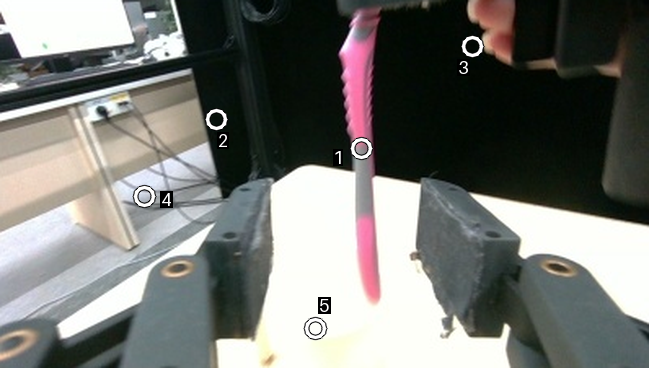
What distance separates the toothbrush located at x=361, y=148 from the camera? 5.2 inches.
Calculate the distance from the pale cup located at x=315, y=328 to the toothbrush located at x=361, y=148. 4.5 inches.
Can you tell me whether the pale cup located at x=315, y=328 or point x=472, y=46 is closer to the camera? The pale cup located at x=315, y=328.
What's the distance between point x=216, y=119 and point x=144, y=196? 36.1 inches.
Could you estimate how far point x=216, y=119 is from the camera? 51.3 inches.
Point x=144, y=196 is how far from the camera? 76.0 inches.
